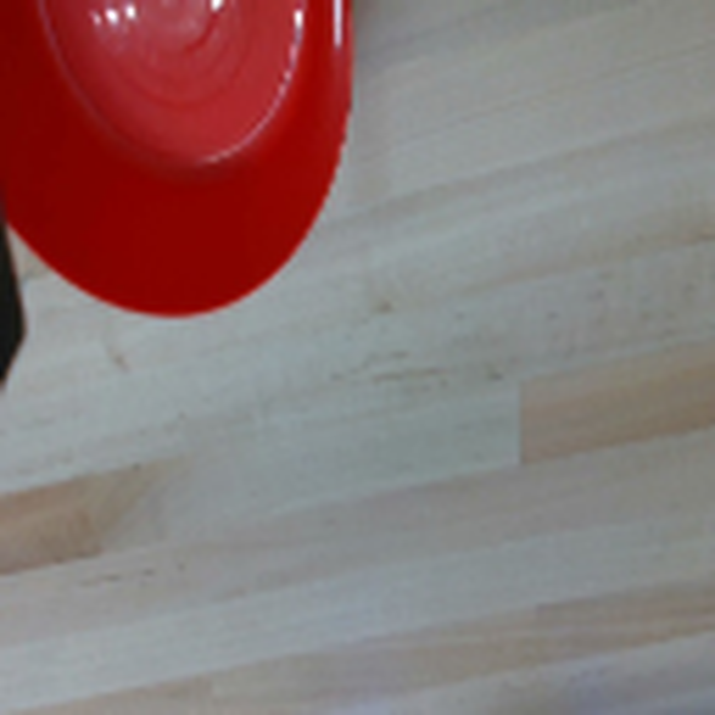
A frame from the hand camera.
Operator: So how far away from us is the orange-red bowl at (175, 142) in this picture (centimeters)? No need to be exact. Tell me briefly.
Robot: Approximately 25 centimetres.
